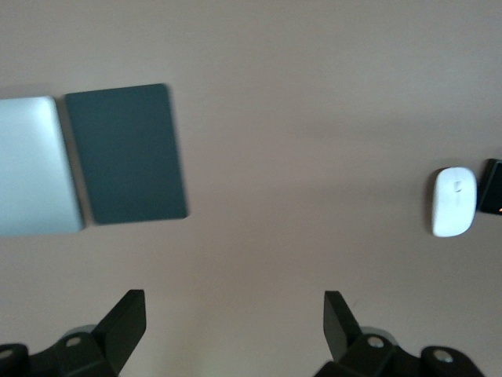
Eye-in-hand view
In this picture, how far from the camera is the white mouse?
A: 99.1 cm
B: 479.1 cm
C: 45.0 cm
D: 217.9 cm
C: 45.0 cm
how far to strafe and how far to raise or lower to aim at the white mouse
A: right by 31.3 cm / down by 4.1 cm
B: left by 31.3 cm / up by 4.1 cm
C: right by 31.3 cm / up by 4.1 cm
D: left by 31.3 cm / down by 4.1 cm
C: right by 31.3 cm / up by 4.1 cm
